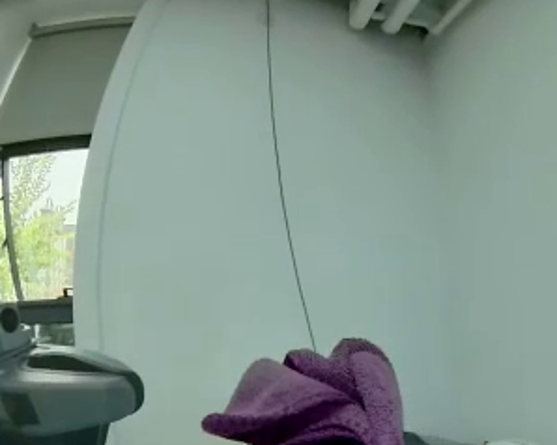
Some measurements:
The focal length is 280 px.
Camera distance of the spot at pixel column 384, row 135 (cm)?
135.5 cm
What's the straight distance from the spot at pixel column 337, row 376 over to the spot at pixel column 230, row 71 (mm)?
1447 mm
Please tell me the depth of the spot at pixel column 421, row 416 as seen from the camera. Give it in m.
0.943 m
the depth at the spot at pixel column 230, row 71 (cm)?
132.0 cm
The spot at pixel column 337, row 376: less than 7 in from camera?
yes
